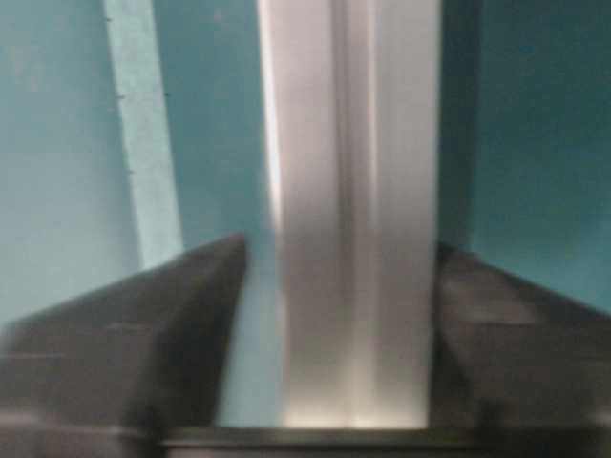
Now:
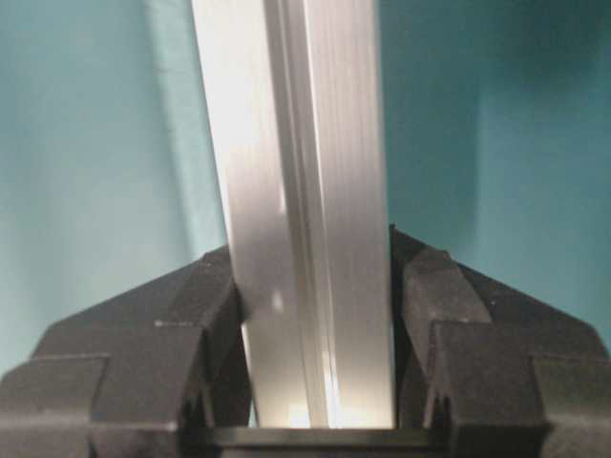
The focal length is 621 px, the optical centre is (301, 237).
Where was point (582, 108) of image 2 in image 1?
out of view
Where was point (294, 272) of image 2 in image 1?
moved
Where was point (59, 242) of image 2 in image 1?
out of view
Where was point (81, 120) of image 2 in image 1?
out of view
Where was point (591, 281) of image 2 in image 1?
out of view
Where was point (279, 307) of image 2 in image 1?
moved
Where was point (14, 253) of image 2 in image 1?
out of view
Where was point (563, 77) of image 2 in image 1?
out of view
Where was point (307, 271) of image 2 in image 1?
moved
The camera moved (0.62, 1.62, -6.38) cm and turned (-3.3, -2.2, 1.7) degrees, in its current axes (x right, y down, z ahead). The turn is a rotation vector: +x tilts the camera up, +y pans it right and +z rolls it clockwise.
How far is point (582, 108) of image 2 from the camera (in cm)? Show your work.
Match in image 1: out of view, so can't triangulate
Depth by eye ≈ 21.9 cm
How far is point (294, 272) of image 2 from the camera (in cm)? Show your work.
Match in image 1: it moved, so can't triangulate
Depth by eye ≈ 11.6 cm
